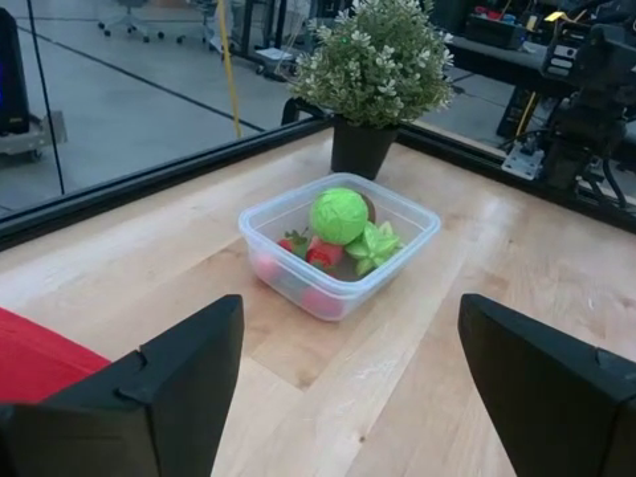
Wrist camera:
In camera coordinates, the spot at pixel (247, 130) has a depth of 280 centimetres.
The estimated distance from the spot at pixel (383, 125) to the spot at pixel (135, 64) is 358 centimetres.
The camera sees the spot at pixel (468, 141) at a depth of 81 centimetres.
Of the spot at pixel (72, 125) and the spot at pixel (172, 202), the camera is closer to the spot at pixel (172, 202).
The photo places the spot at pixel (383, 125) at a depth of 50 centimetres.
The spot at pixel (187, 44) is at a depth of 436 centimetres.
